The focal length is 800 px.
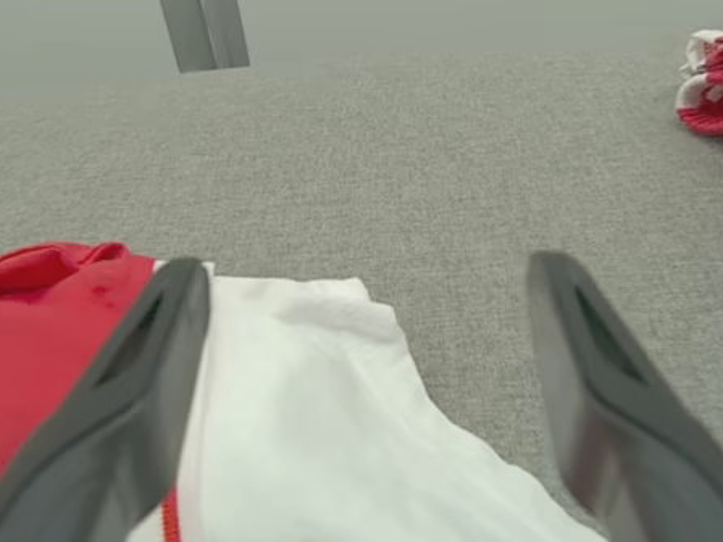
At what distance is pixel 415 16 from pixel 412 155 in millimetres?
465

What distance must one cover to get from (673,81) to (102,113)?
0.963ft

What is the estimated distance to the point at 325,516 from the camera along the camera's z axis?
17.4cm

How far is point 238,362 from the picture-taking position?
200 millimetres

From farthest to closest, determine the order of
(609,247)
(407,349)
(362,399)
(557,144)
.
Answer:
(557,144)
(609,247)
(407,349)
(362,399)

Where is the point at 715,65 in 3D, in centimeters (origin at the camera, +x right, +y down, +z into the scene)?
(14.7, -8.6, 32.9)

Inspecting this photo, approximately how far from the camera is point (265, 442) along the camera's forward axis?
0.184 m

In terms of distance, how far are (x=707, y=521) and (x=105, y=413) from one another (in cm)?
5.8

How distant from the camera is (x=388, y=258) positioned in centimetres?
28.6

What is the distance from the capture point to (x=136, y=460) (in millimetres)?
84

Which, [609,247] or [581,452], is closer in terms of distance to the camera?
[581,452]

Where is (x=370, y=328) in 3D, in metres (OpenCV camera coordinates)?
(0.003, 0.016, 0.227)

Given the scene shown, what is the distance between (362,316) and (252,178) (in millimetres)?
135

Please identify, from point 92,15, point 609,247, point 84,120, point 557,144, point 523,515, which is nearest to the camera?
point 523,515

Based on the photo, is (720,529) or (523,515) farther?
(523,515)

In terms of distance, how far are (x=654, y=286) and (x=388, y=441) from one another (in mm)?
113

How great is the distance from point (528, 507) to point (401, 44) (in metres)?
0.645

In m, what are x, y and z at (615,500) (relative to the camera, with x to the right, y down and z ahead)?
(0.025, 0.023, 0.081)

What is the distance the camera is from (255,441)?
0.604ft

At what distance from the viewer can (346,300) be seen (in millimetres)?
224

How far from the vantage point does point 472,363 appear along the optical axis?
0.800ft

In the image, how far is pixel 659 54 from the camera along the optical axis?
41.3cm

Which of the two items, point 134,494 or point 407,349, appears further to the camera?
point 407,349
